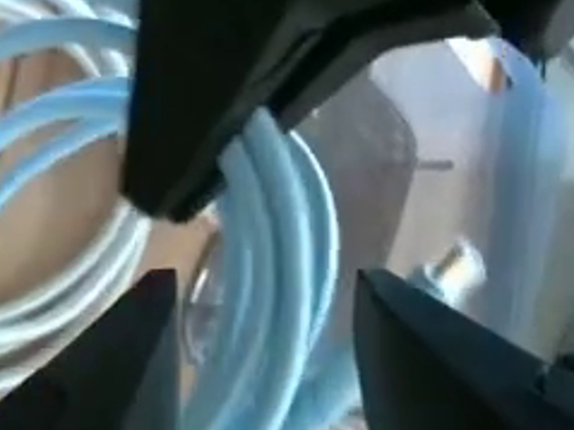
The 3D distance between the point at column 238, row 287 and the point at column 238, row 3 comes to 5.5 cm.
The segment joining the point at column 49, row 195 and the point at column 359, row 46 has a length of 15.7 cm.
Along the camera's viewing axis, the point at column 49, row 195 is 27.4 cm out.
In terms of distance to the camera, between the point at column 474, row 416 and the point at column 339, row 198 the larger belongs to the point at column 339, row 198.
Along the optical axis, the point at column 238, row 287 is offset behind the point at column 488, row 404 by 8.2 cm.
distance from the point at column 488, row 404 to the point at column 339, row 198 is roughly 33.1 cm
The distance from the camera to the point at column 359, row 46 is 15.6 cm.
